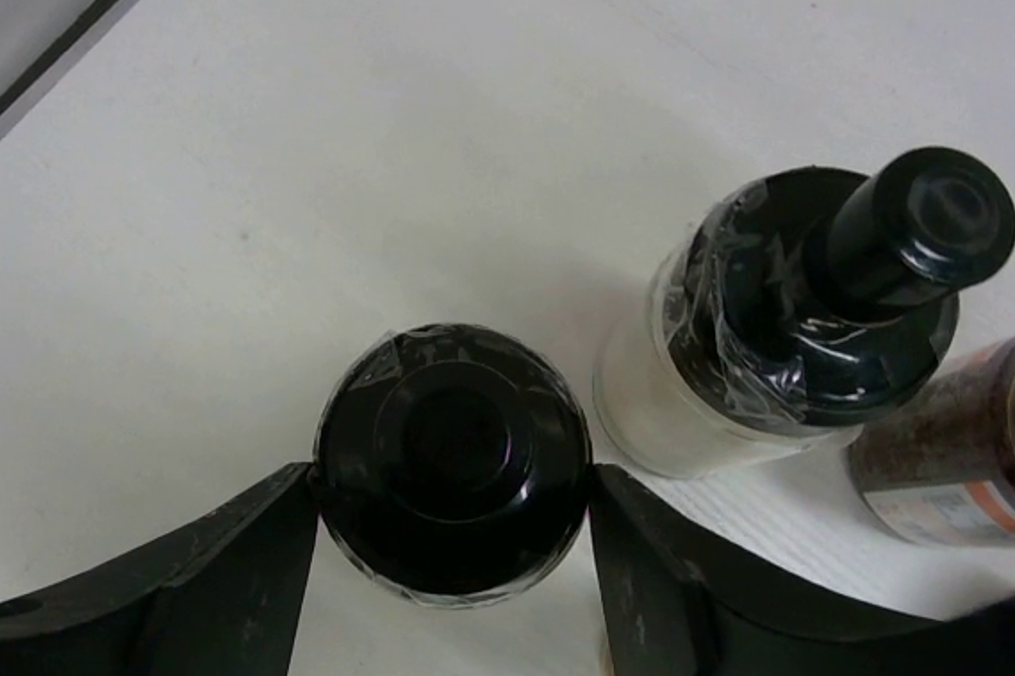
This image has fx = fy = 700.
How far apart, point to point, are the small dark bottle at (453, 443) and the dark black-capped bottle at (801, 318) (cm)? Roughly is fine. Approx. 7 centimetres.
Check whether the width of the small dark bottle at (453, 443) is under 11 centimetres. Answer yes or no. Yes.
